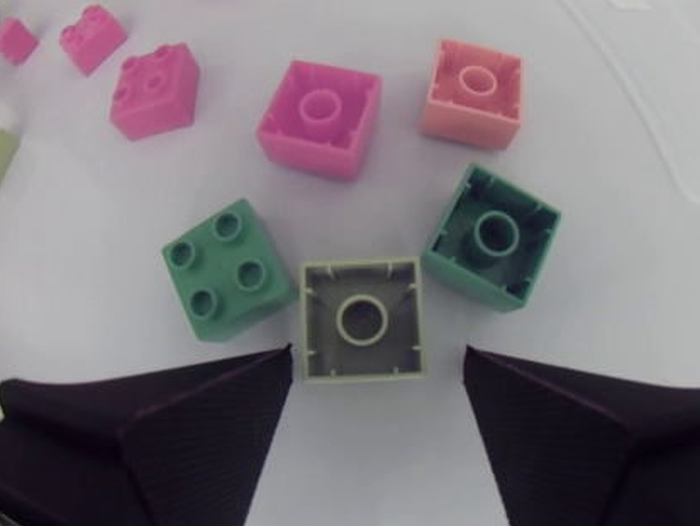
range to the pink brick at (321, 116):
12.0 centimeters.
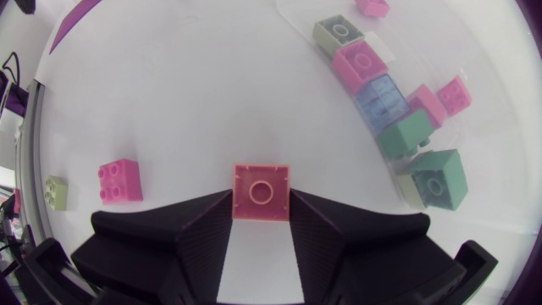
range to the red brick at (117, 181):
10.8 centimeters.
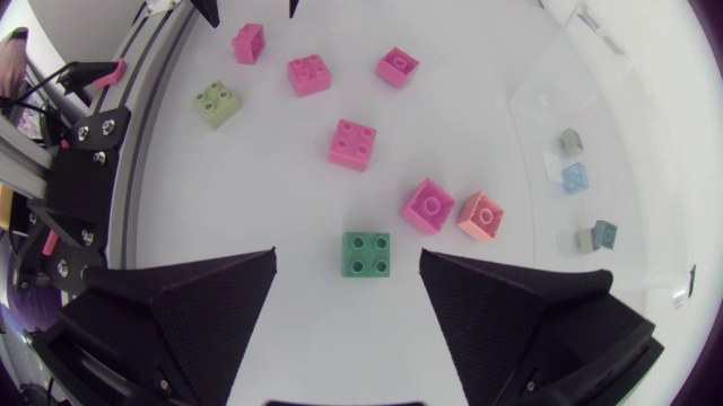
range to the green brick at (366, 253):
17.2 centimeters.
